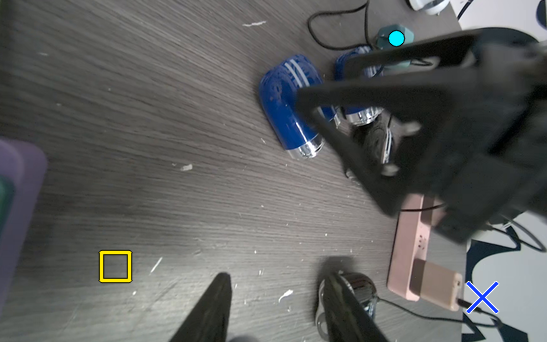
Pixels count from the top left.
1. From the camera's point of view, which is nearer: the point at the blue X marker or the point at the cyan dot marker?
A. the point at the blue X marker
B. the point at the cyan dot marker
B. the point at the cyan dot marker
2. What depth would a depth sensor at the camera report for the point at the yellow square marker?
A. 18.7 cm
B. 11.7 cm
B. 11.7 cm
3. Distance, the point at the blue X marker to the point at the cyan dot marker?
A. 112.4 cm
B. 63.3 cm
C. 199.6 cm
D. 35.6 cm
B. 63.3 cm
